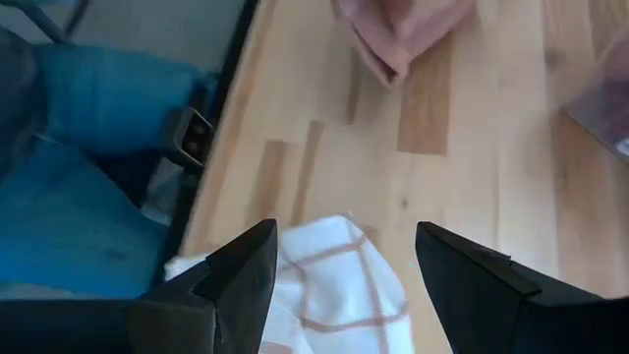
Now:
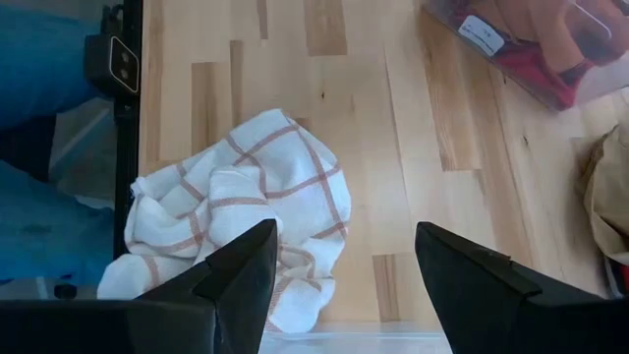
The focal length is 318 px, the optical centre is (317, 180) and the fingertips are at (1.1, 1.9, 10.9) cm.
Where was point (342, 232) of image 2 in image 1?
out of view
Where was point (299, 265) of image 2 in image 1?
out of view
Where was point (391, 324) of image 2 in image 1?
out of view
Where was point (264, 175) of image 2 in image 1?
[307, 296]
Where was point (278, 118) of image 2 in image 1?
[340, 231]
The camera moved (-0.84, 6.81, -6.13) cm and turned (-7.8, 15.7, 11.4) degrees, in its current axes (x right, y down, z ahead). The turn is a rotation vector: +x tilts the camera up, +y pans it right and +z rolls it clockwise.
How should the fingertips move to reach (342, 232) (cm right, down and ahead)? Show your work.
Same point in image 1: out of view, so can't triangulate
Depth by eye ≈ 31.8 cm
Right of the camera = (x - centre x) * depth / focal length = (342 - 317) * 31.8 / 318 = 2.5 cm
Down from the camera = (y - centre y) * depth / focal length = (232 - 180) * 31.8 / 318 = 5.2 cm
Offset = (right, down, depth) - fingertips = (2.5, 5.2, 31.8) - (1.1, 1.9, 10.9) = (1.4, 3.3, 20.9) cm
Would the fingertips close on that exact spot? no
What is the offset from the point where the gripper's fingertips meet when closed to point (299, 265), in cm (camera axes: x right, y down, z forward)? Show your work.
Same point in image 1: out of view, so can't triangulate
Depth by eye ≈ 28.0 cm
Right of the camera = (x - centre x) * depth / focal length = (299 - 317) * 28.0 / 318 = -1.6 cm
Down from the camera = (y - centre y) * depth / focal length = (265 - 180) * 28.0 / 318 = 7.5 cm
Offset = (right, down, depth) - fingertips = (-1.6, 7.5, 28.0) - (1.1, 1.9, 10.9) = (-2.7, 5.6, 17.1) cm
Would the fingertips close on that exact spot? no
